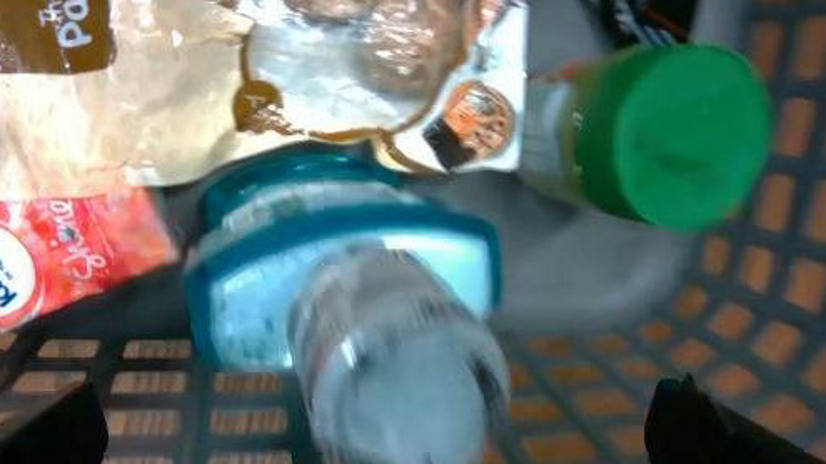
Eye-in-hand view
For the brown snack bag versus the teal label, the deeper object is the brown snack bag.
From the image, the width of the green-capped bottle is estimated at 61 mm.
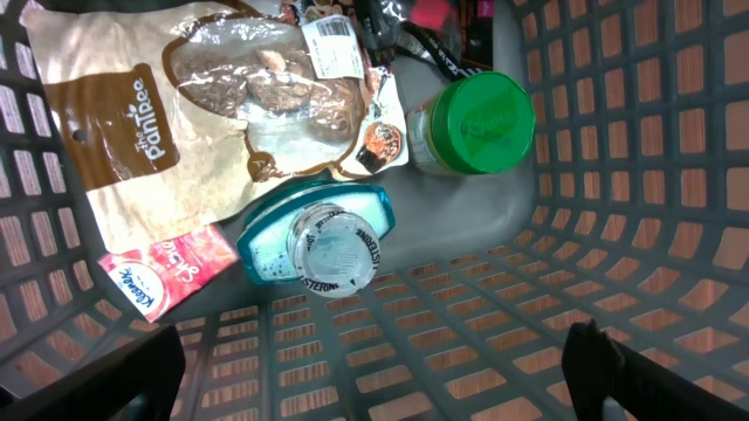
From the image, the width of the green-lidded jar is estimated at 62 mm.
